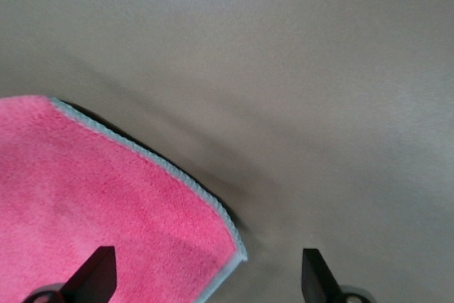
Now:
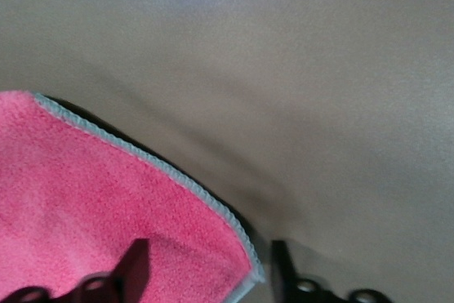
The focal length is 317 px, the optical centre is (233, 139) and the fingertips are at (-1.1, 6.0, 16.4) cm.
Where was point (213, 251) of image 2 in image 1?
[203, 236]
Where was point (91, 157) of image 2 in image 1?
[98, 153]
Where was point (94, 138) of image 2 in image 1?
[102, 137]
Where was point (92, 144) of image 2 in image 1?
[100, 142]
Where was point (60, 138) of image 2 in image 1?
[73, 137]
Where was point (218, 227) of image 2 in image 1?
[207, 215]
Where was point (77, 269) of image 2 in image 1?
[82, 253]
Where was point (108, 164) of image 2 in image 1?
[112, 160]
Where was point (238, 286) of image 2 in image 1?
[224, 266]
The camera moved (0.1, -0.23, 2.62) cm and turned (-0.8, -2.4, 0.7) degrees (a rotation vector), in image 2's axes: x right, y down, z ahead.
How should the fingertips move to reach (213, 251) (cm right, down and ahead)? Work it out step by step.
In image 1: (203, 236)
Lens distortion: small
With the camera's turn undone = (203, 236) rotated by (0.8, 2.4, -0.7) degrees = (218, 231)
Parallax in y = 231 - 251 = -20 px
Pixels from centre = 231 - 139 = 92 px
Depth = (focal length * move down - pixels from centre * move ahead) / parallax = (317 * (-0.23) - 92 * 2.62) / (-20) = (-72.91 - 241.04) / (-20) = -313.95 / (-20) = 15.7 cm
Right of the camera = (x - centre x) * depth / focal length = (213 - 233) * 15.7 / 317 = -1.0 cm
Down from the camera = (y - centre y) * depth / focal length = (251 - 139) * 15.7 / 317 = 5.5 cm
From the fingertips = (right, down, depth) - fingertips = (-1.0, 5.5, 15.7) - (-1.1, 6.0, 16.4) = (0.1, -0.5, -0.7) cm
Would the fingertips close on that exact spot? yes
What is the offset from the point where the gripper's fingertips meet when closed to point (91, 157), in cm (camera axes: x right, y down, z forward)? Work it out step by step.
In image 1: (98, 153)
Lens distortion: small
With the camera's turn undone = (98, 153) rotated by (0.8, 2.4, -0.7) degrees = (114, 150)
Parallax in x = 114 - 91 = 23 px
Pixels from centre = 114 - 233 = -119 px
Depth = (focal length * move right - pixels from centre * move ahead) / parallax = (317 * 0.1 - (-119) * 2.62) / 23 = (31.7 - (-311.78)) / 23 = 343.48 / 23 = 14.9 cm
Right of the camera = (x - centre x) * depth / focal length = (91 - 233) * 14.9 / 317 = -6.7 cm
Down from the camera = (y - centre y) * depth / focal length = (157 - 139) * 14.9 / 317 = 0.8 cm
From the fingertips = (right, down, depth) - fingertips = (-6.7, 0.8, 14.9) - (-1.1, 6.0, 16.4) = (-5.6, -5.2, -1.5) cm
Would the fingertips close on that exact spot? no
